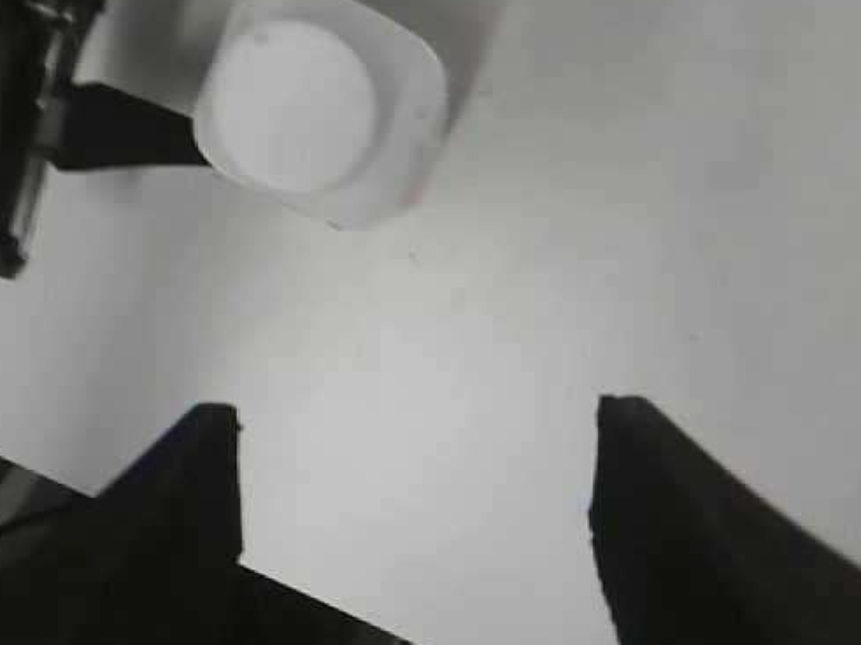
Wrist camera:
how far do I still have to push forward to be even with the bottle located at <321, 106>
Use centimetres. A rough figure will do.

That'd be 9 cm.

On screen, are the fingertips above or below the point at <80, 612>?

The fingertips appear above the point at <80, 612> in the photo.

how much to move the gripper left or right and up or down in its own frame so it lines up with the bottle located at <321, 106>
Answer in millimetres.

You'd move 20 mm to the left and 29 mm up.

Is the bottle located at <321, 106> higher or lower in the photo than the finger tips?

The bottle located at <321, 106> is higher in the photo.

